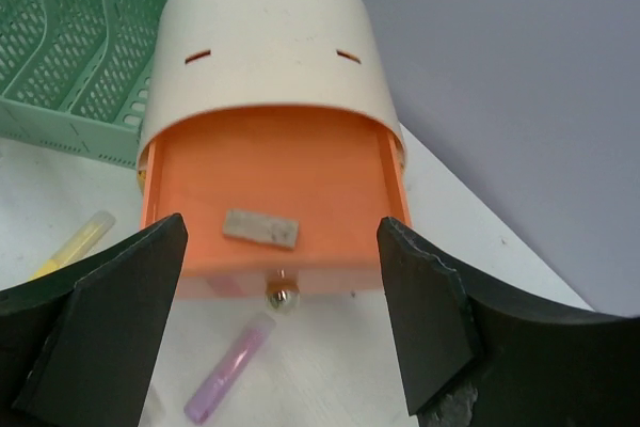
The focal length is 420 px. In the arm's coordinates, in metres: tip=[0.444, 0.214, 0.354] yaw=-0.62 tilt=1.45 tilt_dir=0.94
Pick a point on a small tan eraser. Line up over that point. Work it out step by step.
Small tan eraser: pixel (252, 226)
Going straight down, the gripper lands at: (264, 367)
Offset right in the image ≈ -0.015 m
Offset up in the image ≈ 0.067 m
Image right, in the arm's axes = (cos(yaw), sin(yaw)) = (cos(-0.62), sin(-0.62)) = (0.814, -0.581)
Image up, in the arm's axes = (-sin(yaw), cos(yaw)) = (0.581, 0.814)
Move = offset right * image right + offset up * image up = -0.015 * (0.814, -0.581) + 0.067 * (0.581, 0.814) = (0.027, 0.063) m
Target = tip + move = (0.444, 0.214) + (0.027, 0.063) = (0.471, 0.277) m
Length of the move = sqrt(0.027^2 + 0.063^2) = 0.069 m
Lined up already (within 0.02 m)? 0.069 >= 0.02, so no
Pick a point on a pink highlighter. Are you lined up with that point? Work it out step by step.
Pink highlighter: pixel (211, 392)
Going straight down, the gripper lands at: (264, 367)
Offset right in the image ≈ -0.049 m
Offset up in the image ≈ -0.025 m
Image right, in the arm's axes = (cos(yaw), sin(yaw)) = (cos(-0.62), sin(-0.62)) = (0.814, -0.581)
Image up, in the arm's axes = (-sin(yaw), cos(yaw)) = (0.581, 0.814)
Move = offset right * image right + offset up * image up = -0.049 * (0.814, -0.581) + (-0.025) * (0.581, 0.814) = (-0.054, 0.008) m
Target = tip + move = (0.444, 0.214) + (-0.054, 0.008) = (0.390, 0.222) m
Length of the move = sqrt((-0.054)^2 + 0.008^2) = 0.055 m
Lined up (within 0.02 m)? 0.055 >= 0.02, so no
